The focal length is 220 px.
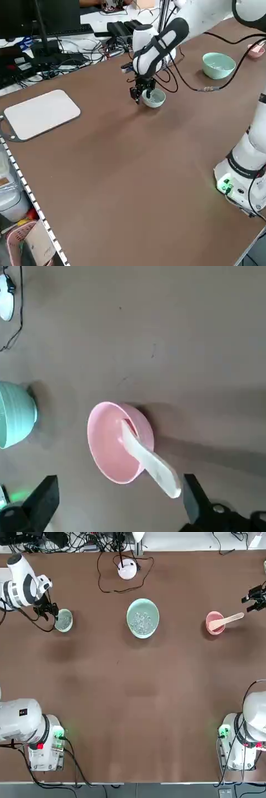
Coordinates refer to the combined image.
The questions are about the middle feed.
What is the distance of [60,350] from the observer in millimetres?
501

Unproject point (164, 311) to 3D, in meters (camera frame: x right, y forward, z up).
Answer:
(0.042, 0.285, 0.117)

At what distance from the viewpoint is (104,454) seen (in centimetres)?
35.0

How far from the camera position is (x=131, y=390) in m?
0.349

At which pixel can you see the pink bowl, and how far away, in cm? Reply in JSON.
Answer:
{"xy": [114, 443], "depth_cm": 35.9}

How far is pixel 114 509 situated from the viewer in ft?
1.394

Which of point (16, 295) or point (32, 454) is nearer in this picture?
point (16, 295)

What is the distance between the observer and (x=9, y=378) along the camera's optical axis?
801 mm

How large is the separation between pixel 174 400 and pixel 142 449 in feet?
0.285

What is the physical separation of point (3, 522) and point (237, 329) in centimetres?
24.7

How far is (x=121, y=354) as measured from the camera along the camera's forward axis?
1.157 ft

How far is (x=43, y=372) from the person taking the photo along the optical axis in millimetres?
579

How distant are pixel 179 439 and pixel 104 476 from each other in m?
0.212

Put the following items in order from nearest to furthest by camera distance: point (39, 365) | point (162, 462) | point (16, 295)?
1. point (162, 462)
2. point (39, 365)
3. point (16, 295)

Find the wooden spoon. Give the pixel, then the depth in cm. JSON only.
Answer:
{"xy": [150, 460], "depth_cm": 21.8}

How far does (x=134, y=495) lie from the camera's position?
0.375m

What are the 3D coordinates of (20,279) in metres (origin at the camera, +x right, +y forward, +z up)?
(-0.319, 0.608, 0.338)

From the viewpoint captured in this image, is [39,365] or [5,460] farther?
[5,460]

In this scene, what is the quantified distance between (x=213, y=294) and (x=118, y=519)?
1.369ft
